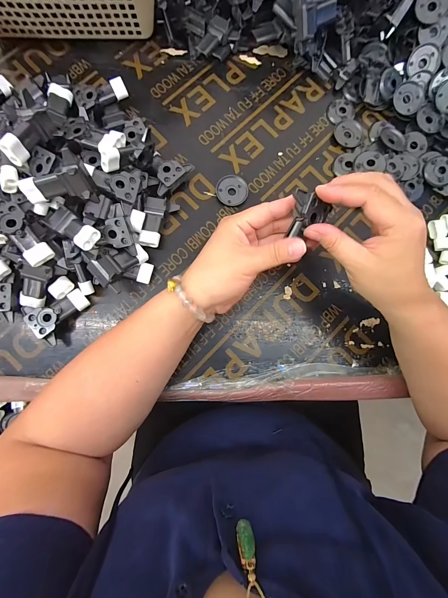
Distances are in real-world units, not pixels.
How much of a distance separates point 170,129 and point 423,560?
0.51 m

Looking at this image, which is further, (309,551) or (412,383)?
(412,383)

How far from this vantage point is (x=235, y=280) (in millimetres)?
252

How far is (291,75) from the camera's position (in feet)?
1.32

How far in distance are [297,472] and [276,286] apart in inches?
8.24

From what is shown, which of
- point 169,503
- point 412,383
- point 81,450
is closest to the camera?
point 169,503

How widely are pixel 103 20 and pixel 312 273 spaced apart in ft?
1.42

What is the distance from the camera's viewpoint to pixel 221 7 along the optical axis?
38.1 cm

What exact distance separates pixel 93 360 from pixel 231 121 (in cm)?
36.6

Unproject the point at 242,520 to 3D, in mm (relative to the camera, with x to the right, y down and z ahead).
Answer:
(14, 169, 204)

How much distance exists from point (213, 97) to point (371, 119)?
0.24m

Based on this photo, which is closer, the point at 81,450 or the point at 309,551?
the point at 309,551

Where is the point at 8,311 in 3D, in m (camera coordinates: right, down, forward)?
(-0.252, 0.015, 0.312)

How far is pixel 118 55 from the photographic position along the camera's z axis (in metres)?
0.39

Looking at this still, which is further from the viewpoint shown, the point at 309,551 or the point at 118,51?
the point at 118,51

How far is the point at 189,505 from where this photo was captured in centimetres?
21.6

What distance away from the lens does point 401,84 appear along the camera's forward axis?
38.3 centimetres

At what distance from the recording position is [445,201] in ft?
1.27

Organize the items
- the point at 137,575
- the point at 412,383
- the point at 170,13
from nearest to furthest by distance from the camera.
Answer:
the point at 137,575, the point at 412,383, the point at 170,13

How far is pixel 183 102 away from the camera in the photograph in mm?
384

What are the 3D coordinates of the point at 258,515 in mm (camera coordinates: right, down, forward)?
(27, 169, 209)

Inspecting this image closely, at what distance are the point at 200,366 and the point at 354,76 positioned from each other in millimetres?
479

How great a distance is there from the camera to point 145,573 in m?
0.18
